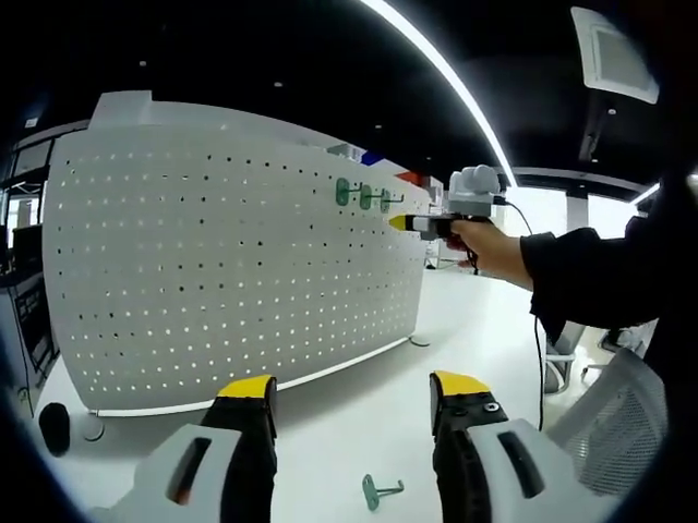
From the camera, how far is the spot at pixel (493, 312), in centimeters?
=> About 80.4 cm.
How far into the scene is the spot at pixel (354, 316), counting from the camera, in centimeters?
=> 41.5 cm or so.
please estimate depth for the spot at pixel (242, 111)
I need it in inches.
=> 86.0 in.
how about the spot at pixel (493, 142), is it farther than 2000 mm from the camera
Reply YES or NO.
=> YES
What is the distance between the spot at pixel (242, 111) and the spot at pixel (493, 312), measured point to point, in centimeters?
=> Estimated: 321.9 cm.
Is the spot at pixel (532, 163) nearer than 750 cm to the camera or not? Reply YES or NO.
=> YES
